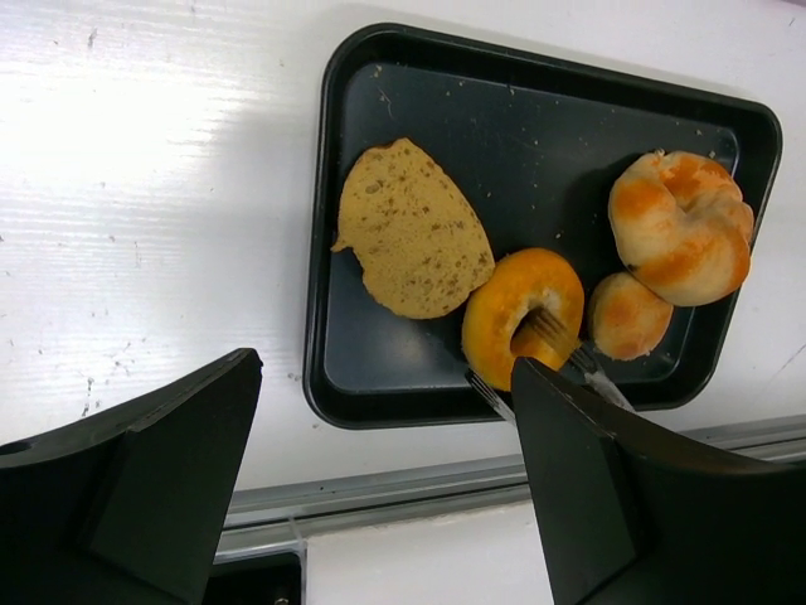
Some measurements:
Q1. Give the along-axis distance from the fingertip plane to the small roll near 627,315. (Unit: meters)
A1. About 0.14 meters.

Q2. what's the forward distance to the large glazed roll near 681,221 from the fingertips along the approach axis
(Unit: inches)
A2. Still 7 inches.

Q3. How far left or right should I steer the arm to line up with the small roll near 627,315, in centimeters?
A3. It's 16 centimeters to the right.

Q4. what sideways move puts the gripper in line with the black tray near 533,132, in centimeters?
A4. From here, 9 centimeters to the right.

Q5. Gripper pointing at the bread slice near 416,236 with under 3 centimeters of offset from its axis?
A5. No

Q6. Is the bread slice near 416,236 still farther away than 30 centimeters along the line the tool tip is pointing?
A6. No

